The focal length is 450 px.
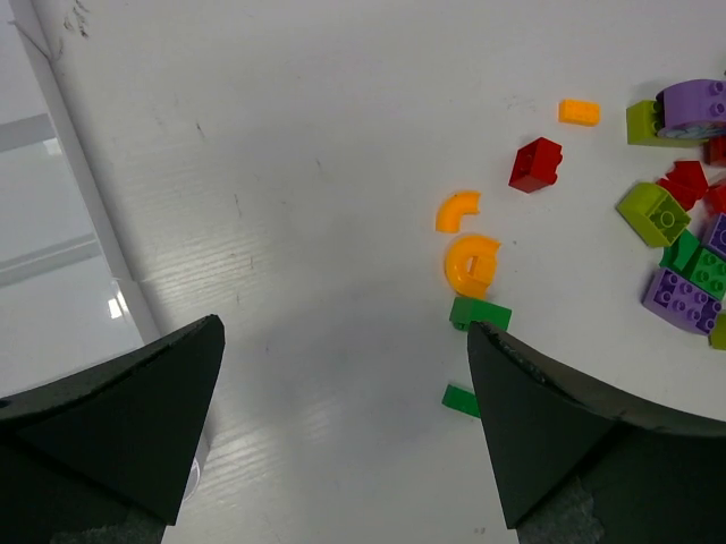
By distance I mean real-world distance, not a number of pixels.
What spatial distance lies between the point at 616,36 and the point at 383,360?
1.120 ft

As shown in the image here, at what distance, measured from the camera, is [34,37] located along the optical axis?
0.913 ft

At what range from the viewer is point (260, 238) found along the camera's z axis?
12.23 inches

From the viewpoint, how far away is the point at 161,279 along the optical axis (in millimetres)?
296

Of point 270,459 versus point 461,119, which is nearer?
point 270,459

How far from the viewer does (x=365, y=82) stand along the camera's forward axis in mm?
331

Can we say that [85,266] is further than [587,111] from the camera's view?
No

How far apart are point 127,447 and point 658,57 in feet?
1.591

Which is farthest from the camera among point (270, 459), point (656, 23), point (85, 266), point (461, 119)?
point (656, 23)

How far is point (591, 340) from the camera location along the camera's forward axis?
14.19 inches

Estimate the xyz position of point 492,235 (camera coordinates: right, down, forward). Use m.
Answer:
(0.103, -0.031, 0.346)

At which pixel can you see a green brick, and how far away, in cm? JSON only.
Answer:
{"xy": [479, 312], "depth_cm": 30.9}

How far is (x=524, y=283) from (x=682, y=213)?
14.5cm

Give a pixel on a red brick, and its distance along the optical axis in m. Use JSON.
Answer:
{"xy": [535, 164], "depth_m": 0.324}

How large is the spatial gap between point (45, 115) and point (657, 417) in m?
0.353

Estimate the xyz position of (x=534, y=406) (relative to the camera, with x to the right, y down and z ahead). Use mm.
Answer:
(37, 28, 95)

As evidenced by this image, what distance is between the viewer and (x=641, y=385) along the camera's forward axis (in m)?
0.368

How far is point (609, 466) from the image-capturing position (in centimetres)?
6.6

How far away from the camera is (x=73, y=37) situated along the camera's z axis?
292mm
